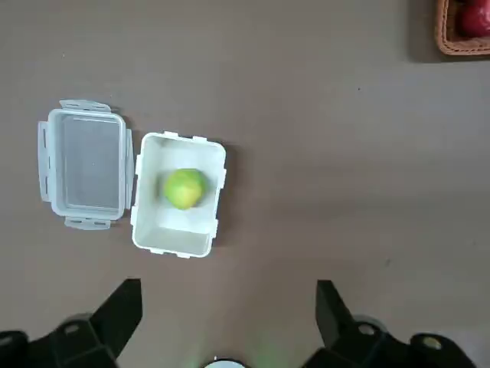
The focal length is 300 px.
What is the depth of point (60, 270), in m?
0.68
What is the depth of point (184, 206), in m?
0.59
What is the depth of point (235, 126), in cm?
62.1
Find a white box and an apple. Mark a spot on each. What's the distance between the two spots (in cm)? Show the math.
White box: pixel (178, 250), depth ≈ 57.0 cm
Apple: pixel (184, 189), depth ≈ 57.7 cm
Offset across the image ≈ 11.7 cm
Depth offset = 57.7 - 57.0 = 0.7 cm
Distance = √(offset across the image² + depth offset²) = √(11.7² + 0.7²) = 11.7 cm
